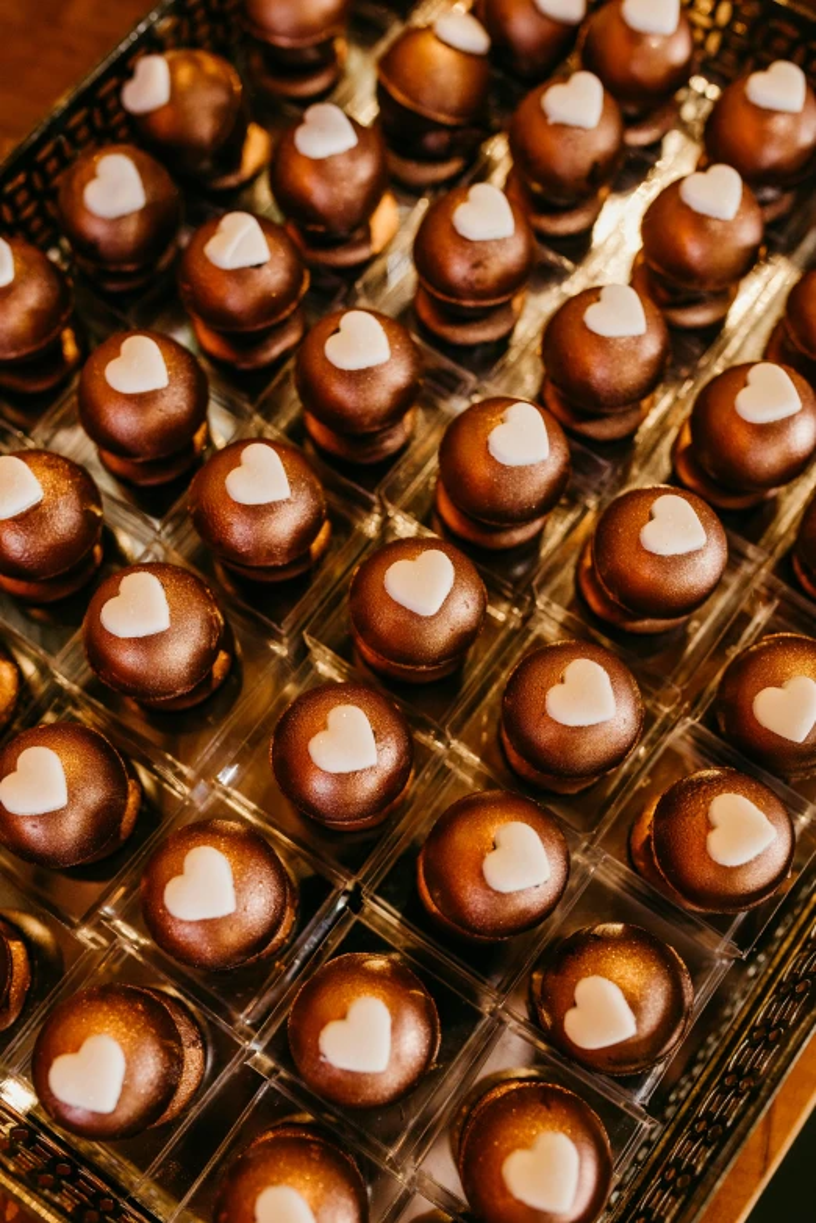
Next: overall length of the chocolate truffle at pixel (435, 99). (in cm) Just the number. 3.9
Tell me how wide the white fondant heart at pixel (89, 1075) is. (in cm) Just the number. 1.4
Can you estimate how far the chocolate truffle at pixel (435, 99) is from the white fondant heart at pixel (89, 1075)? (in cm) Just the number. 21.1
